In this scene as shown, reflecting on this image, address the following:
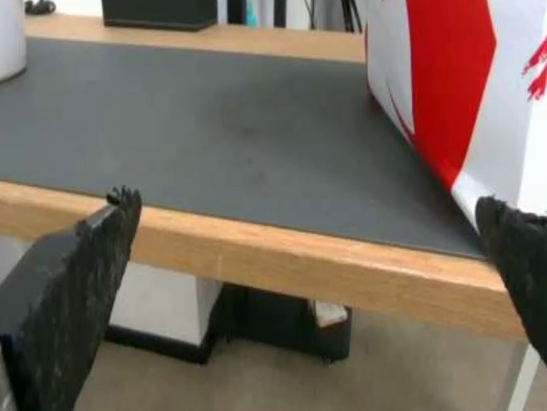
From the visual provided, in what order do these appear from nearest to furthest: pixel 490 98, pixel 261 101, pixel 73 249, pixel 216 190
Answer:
pixel 73 249, pixel 490 98, pixel 216 190, pixel 261 101

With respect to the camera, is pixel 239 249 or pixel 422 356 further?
pixel 422 356

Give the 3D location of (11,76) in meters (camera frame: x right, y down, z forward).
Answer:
(-0.305, -0.112, 0.460)

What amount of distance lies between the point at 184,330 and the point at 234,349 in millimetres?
178

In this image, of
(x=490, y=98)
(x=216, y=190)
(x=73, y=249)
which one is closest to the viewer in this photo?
(x=73, y=249)

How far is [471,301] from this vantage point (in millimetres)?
189

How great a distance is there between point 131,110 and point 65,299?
0.316 meters

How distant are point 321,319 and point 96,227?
1.237 metres

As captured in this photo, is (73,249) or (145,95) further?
(145,95)

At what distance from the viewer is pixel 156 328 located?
127.9 cm

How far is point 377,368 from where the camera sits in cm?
128.9

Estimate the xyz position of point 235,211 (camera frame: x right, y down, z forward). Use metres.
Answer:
(-0.022, 0.003, 0.238)

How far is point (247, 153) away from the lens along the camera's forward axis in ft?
0.997

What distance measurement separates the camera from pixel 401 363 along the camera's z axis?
131.3 centimetres

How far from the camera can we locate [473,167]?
20.5 cm

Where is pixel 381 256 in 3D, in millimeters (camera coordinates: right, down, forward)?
(55, 20, 203)

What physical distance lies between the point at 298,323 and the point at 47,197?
44.91 inches

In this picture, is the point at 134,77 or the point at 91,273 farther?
the point at 134,77

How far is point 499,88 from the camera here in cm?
18.2

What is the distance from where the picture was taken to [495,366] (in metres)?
1.324

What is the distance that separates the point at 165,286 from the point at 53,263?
46.09 inches

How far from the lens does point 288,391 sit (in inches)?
47.54

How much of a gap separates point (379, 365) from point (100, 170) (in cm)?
119.6
